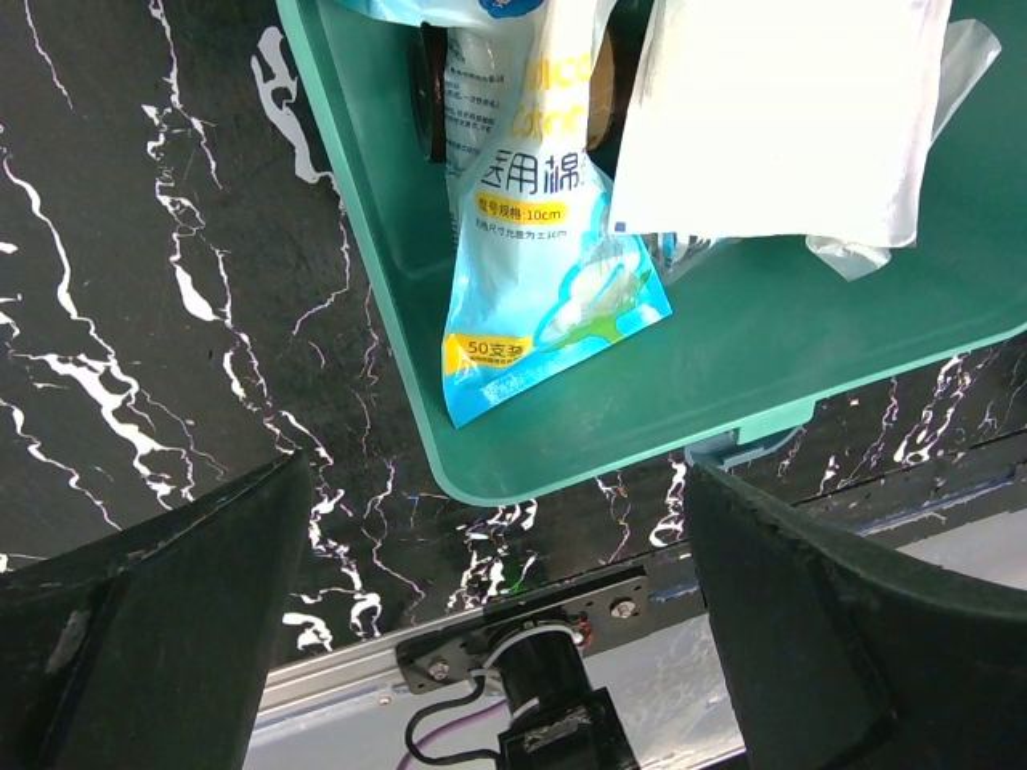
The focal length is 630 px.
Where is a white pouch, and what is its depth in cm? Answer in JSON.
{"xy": [771, 113], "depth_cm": 17.0}
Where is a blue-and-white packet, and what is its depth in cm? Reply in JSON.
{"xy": [538, 241], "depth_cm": 17.0}
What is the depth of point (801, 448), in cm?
44.3
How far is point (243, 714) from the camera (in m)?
0.113
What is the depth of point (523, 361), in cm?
20.4
